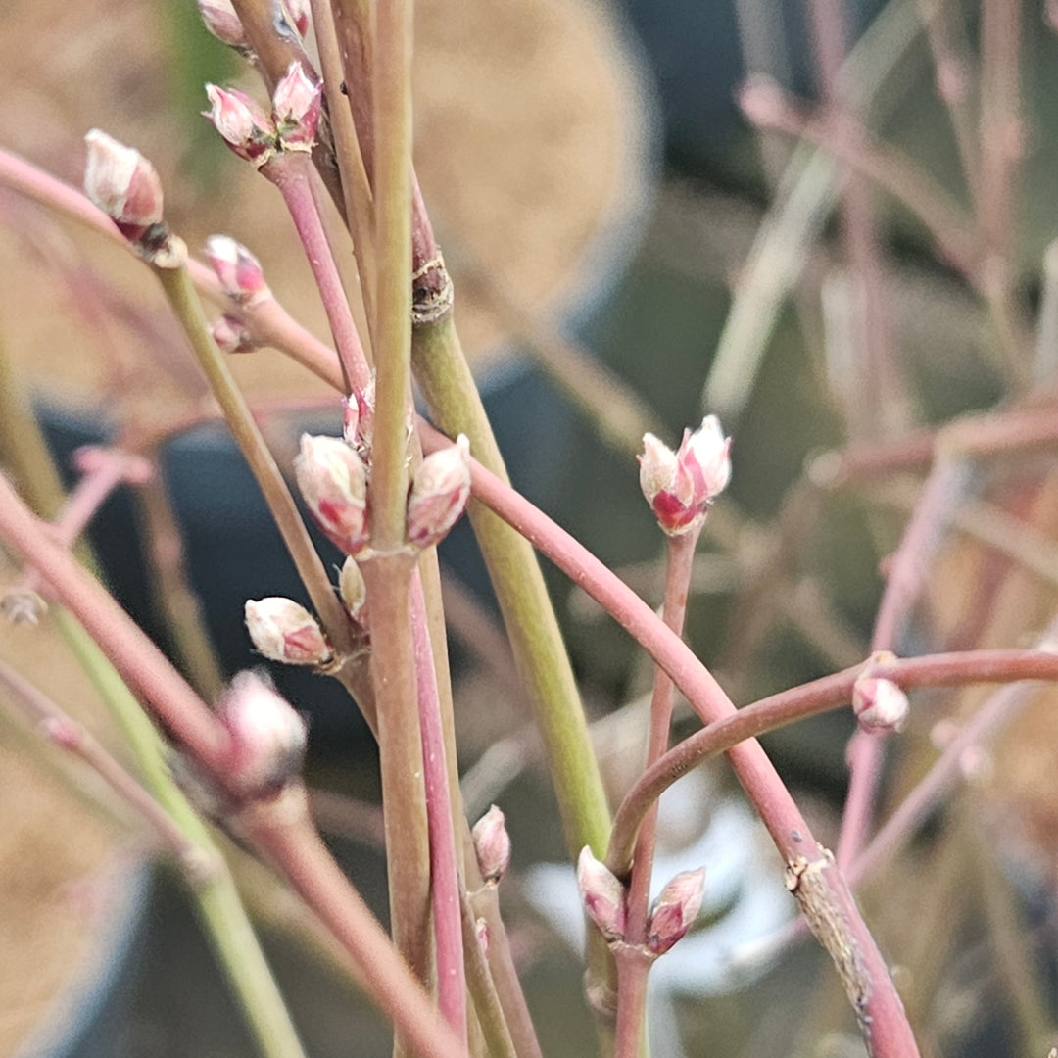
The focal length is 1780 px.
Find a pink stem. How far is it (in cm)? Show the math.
Position in the image: (440, 829)
Edges: (418, 571), (459, 1038)
Size in pixels = √((459 − 418)² + (1038 − 571)²) = 469 px
Actual size ≈ 3.7 cm
Depth = focal length × actual size / size in pixels = 1780 × 3.7 / 469 = 14.0 cm
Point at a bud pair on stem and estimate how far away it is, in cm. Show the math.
Position in the image: (352, 493)
Edges: (299, 487), (467, 498)
Size in pixels = √((467 − 299)² + (498 − 487)²) = 168 px
Actual size ≈ 1.2 cm
Depth = focal length × actual size / size in pixels = 1780 × 1.2 / 168 = 12.7 cm
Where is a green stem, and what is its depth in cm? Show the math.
Position in the image: (523, 616)
Edges: (438, 319), (607, 1002)
Size in pixels = √((607 − 438)² + (1002 − 319)²) = 704 px
Actual size ≈ 6.4 cm
Depth = focal length × actual size / size in pixels = 1780 × 6.4 / 704 = 16.2 cm
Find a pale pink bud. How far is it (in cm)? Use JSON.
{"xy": [262, 736], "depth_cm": 11.1}
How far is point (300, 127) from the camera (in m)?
0.139
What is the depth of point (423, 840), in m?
0.142
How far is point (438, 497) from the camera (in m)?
0.126
